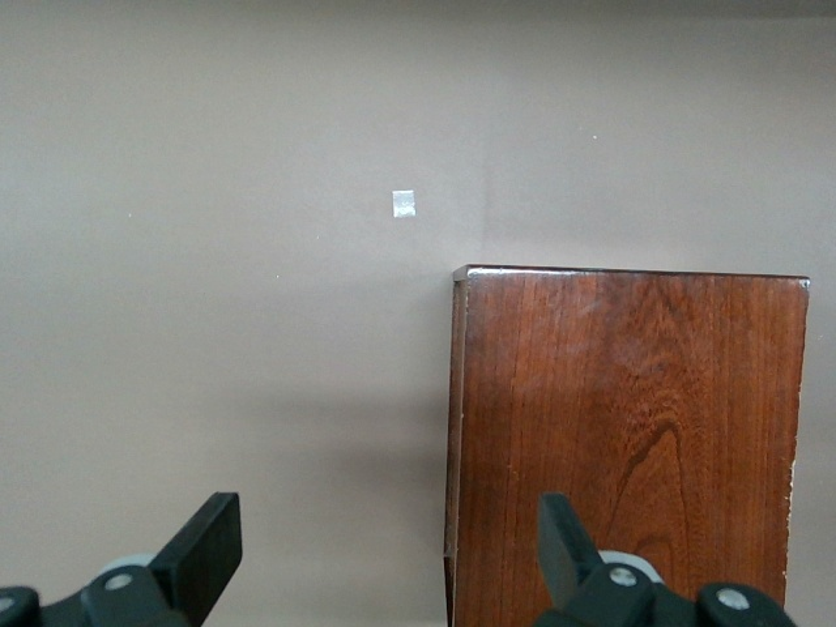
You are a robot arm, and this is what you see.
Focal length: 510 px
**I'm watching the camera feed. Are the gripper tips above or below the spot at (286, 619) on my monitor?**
Above

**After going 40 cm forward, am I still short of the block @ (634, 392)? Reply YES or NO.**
NO

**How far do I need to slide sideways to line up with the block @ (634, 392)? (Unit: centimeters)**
Right by 16.9 cm

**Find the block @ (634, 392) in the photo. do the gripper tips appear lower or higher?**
Lower

